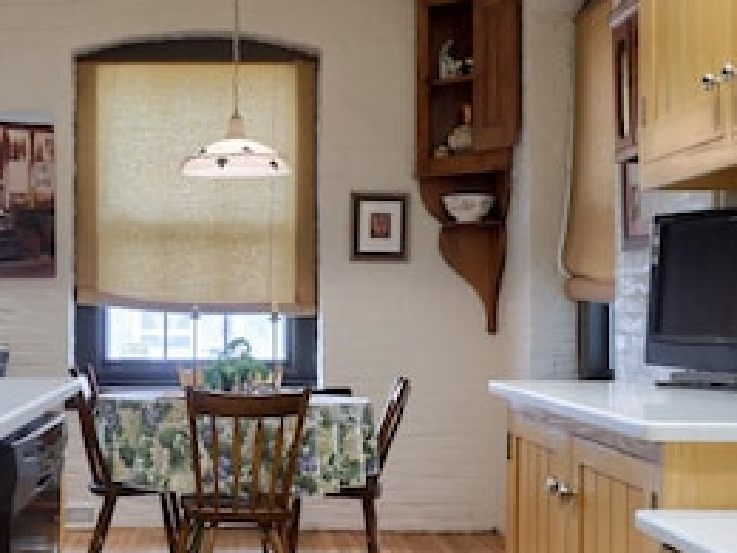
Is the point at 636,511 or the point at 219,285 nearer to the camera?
the point at 636,511

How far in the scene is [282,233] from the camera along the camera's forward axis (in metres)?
5.66

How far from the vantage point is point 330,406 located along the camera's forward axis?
4.07 m

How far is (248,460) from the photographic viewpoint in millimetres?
3917

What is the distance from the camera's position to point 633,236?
3.93m

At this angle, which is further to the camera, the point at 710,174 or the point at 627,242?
the point at 627,242

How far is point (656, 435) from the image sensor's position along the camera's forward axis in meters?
1.90

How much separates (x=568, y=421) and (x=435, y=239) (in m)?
3.34

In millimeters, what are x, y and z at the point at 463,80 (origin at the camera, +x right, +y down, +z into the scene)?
(428, -923, 5535)

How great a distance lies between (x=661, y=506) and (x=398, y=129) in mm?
3954

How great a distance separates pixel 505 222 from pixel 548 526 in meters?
3.18

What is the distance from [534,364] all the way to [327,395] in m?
1.22

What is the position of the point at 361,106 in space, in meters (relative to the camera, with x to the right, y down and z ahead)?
(-0.05, -0.84, 5.68)

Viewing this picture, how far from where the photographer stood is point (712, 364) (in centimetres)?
273

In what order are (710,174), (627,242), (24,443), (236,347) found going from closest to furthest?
(24,443)
(710,174)
(627,242)
(236,347)

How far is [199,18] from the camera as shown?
220 inches

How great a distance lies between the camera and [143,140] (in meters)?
5.56

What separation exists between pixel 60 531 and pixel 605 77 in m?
3.26

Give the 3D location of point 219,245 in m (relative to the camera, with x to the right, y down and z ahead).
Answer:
(-0.75, -0.16, 5.61)

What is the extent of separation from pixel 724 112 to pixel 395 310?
3.30 meters

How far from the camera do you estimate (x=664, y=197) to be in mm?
3515

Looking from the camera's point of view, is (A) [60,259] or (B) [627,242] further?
(A) [60,259]

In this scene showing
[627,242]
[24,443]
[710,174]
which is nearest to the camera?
[24,443]
